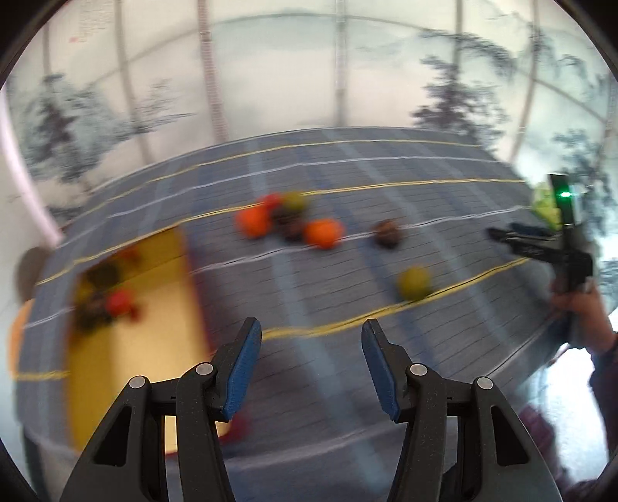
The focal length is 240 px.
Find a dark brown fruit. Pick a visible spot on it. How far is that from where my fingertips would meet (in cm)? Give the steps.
Where the fingertips would meet: pixel (309, 322), depth ≈ 13.1 cm
Dark brown fruit: pixel (387, 232), depth ≈ 28.1 cm
Forward = object depth - fingertip depth = 28.1 - 13.1 = 15.0 cm
Right of the fingertips ≈ 9.5 cm
Down from the fingertips ≈ -7.0 cm
Total distance = √(forward² + right² + down²) = √(15.0² + 9.5² + (-7.0)²) = 19.1 cm
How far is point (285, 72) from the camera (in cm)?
68.9
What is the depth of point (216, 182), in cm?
41.8
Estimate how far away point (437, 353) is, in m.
0.196
